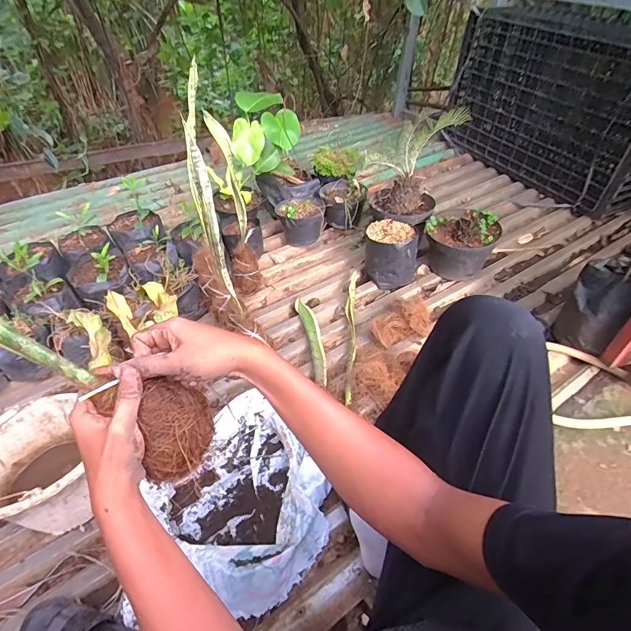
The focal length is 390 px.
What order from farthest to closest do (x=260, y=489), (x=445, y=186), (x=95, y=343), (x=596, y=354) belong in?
(x=445, y=186) → (x=596, y=354) → (x=95, y=343) → (x=260, y=489)

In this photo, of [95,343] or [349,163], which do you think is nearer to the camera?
[95,343]

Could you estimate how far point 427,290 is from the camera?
1179 millimetres

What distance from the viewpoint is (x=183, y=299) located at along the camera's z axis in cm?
105.6

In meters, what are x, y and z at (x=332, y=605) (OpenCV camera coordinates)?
(0.029, 0.482, 0.647)

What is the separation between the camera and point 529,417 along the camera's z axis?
37.4 cm

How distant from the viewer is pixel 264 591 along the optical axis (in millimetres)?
633

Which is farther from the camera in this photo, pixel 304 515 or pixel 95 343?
pixel 95 343

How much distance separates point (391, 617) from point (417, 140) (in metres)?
1.13

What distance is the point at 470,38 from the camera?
1619 millimetres

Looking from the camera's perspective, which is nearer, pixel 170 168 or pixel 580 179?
pixel 580 179

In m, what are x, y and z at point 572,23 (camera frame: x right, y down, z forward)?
(0.927, -1.054, 1.406)

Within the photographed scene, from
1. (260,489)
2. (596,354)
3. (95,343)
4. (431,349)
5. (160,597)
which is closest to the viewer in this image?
(160,597)

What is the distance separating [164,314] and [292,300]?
38.4cm

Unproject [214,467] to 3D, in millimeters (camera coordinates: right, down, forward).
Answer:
(-212, 320, 820)

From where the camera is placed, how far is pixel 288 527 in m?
0.69

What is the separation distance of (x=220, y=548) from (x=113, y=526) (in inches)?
14.64

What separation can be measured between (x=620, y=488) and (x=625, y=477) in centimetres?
2.8

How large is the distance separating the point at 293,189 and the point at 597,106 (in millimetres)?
1179

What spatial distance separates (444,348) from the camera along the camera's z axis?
0.42m

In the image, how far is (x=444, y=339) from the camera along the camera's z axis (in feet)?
1.37

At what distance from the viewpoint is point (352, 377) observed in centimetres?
91.6

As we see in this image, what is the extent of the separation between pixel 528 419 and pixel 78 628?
67.6 centimetres
